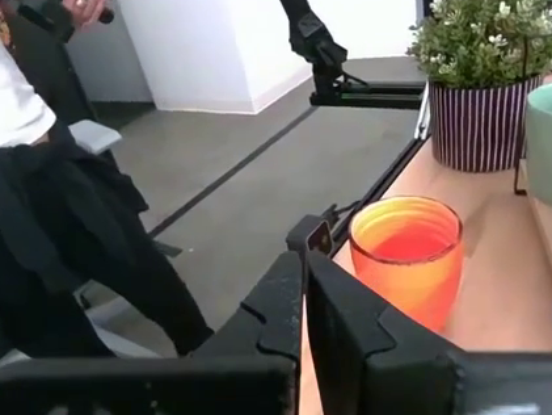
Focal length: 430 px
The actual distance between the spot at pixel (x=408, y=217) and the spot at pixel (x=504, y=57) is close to 24.6 cm.
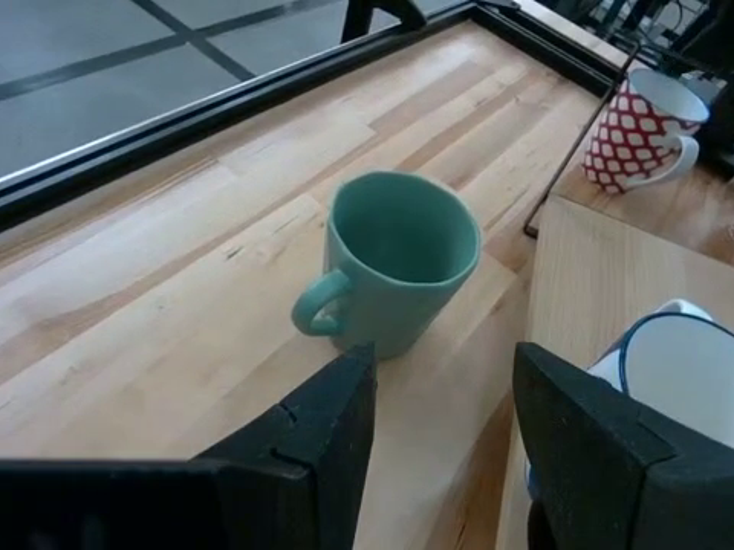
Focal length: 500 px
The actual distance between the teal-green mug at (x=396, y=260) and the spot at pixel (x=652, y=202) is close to 34.3 cm.
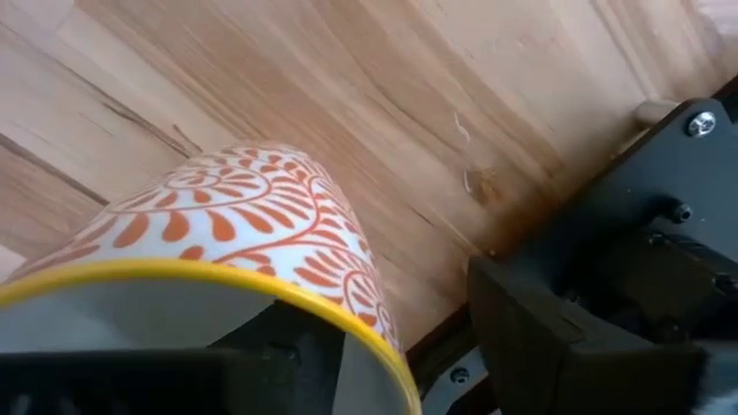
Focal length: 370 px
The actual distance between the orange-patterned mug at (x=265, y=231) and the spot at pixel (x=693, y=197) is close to 18.1 cm.
